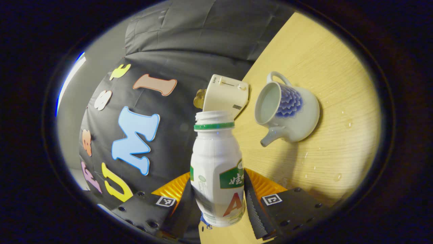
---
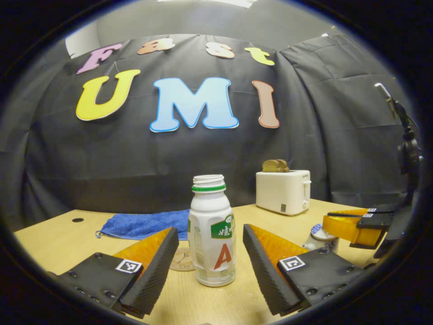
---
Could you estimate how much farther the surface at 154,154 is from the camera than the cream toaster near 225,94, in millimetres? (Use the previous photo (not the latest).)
The surface at 154,154 sits 85 millimetres further back.
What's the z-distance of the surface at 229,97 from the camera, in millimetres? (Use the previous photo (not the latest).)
About 386 millimetres.
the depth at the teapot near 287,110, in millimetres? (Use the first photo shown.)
I'd say 96 millimetres.
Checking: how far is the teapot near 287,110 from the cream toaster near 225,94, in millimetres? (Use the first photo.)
Straight line: 308 millimetres.
